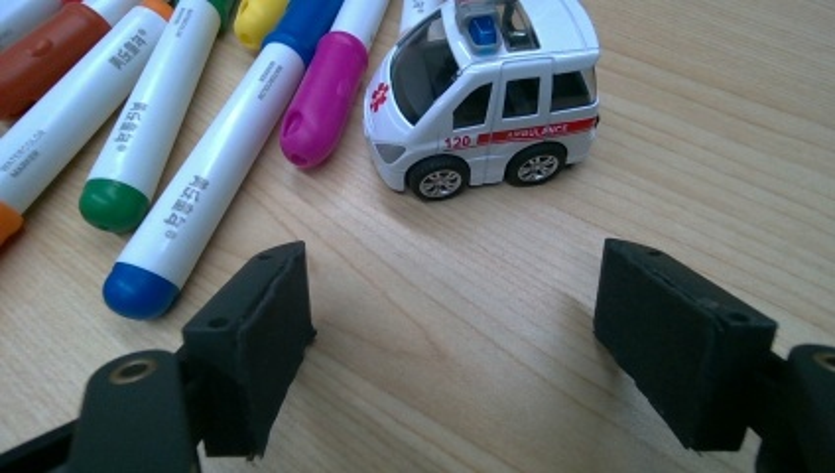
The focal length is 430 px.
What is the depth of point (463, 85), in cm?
9.8
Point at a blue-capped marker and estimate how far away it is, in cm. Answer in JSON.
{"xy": [158, 259], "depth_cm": 9.9}
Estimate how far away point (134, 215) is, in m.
0.111
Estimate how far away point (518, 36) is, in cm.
9.9
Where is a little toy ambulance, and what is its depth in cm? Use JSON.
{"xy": [479, 103], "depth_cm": 10.2}
